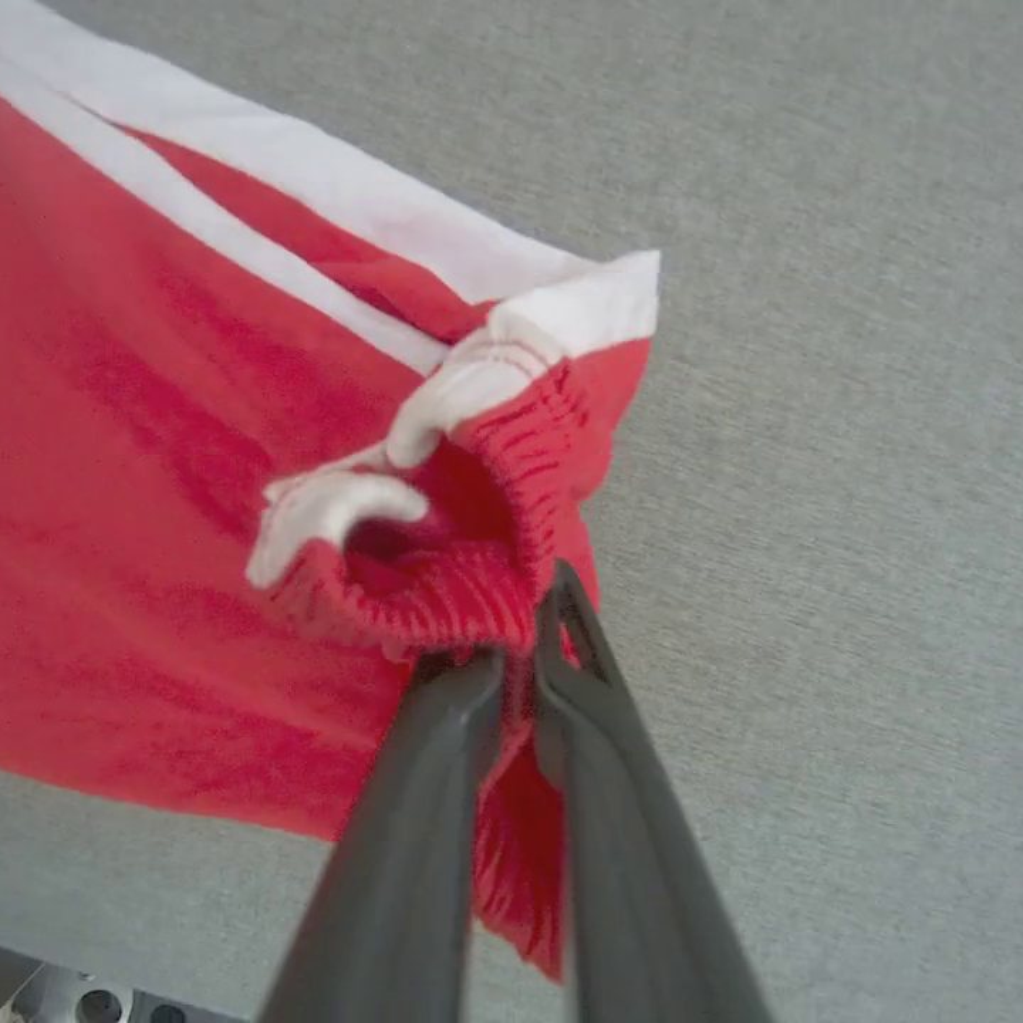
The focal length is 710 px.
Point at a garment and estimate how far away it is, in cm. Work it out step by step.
Position in the image: (125, 417)
Edge pixels: (6, 768), (244, 102)
Apparent span = √((244 - 6)² + (768 - 102)²) = 707 px
Real span ≈ 18.2 cm
Depth = focal length × real span / apparent span = 710 × 18.2 / 707 = 18.3 cm
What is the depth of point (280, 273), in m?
0.166
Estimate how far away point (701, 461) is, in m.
0.183
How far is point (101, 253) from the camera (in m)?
0.163
